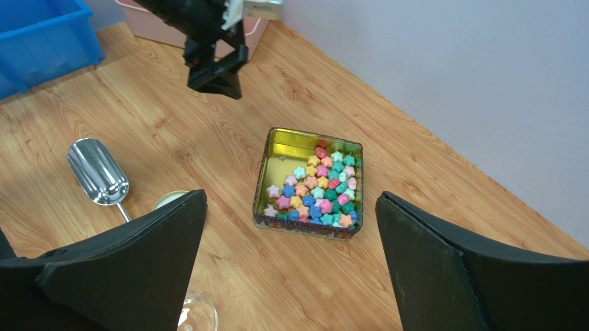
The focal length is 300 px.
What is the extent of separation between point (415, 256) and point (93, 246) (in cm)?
10.0

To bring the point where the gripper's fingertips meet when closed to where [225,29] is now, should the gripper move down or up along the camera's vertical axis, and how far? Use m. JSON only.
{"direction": "up", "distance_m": 0.171}

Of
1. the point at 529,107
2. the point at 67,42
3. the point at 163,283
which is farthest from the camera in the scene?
the point at 67,42

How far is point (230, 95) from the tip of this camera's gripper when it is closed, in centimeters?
31.5

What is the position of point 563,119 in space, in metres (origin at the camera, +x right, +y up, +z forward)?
(0.421, 0.069, 0.455)

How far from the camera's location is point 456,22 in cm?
48.4

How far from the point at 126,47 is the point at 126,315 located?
2.410ft

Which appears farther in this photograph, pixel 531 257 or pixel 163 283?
pixel 163 283

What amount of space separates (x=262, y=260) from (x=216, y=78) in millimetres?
277

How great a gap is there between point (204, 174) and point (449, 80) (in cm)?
48.2

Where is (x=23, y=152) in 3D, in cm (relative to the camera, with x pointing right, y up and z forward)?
(-45.9, 2.1, 50.4)

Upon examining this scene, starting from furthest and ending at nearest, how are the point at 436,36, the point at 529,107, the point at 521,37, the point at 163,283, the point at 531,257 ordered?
the point at 436,36
the point at 529,107
the point at 521,37
the point at 163,283
the point at 531,257

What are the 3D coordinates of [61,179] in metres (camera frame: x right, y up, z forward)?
(-0.380, -0.025, 0.488)

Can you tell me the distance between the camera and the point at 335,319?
1.416 feet

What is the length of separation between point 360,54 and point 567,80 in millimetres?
362

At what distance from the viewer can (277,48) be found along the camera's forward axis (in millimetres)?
725

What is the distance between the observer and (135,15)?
626mm

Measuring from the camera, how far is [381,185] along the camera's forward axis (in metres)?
0.559

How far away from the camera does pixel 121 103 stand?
58.3 cm

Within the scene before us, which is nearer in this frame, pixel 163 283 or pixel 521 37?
pixel 163 283

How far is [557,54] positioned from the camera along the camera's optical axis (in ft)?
1.363

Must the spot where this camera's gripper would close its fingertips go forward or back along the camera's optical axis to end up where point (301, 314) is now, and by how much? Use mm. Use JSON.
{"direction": "forward", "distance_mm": 279}

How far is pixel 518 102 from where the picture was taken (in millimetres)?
485

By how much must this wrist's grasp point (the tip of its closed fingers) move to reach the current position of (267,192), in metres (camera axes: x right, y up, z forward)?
(-0.040, -0.031, 0.360)

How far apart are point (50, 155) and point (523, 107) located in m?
0.804

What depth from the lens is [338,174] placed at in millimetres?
540

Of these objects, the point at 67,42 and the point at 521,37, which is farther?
the point at 67,42
